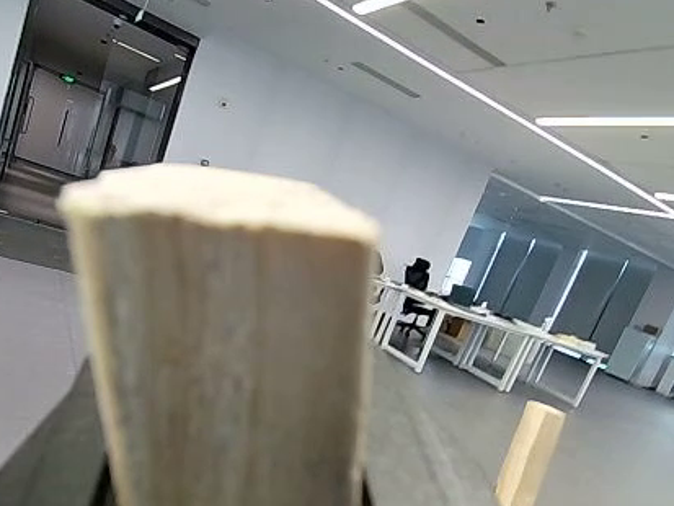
- Quick check: how far is the surface at 195,428 from the surface at 141,221? Spell it out.
- Twenty-three millimetres.
- The surface at 82,199: more than 77 millimetres from the lens or not? Yes or no?
- No.
- Range to the surface at 217,199? Spell it out.
- Fifty-one millimetres.
- depth of the surface at 222,343
Spell it out.
- Fifty millimetres.
- What's the z-distance of the surface at 195,428 from the camera? Spell it out.
- Fifty-one millimetres.
- Give me the depth of the surface at 141,221. Spell it out.
- Forty-seven millimetres.
